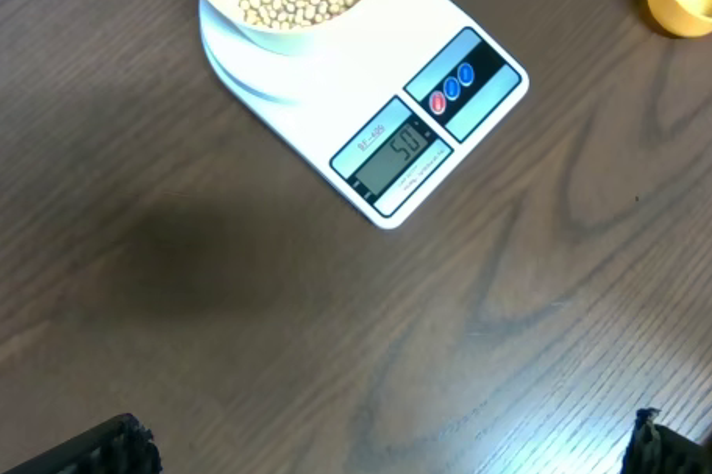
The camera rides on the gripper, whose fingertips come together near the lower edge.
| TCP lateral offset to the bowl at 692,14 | right: 8 inches |
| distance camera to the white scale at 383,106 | 13 inches |
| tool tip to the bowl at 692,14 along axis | 13 inches |
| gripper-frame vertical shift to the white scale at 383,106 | up: 1 inch |
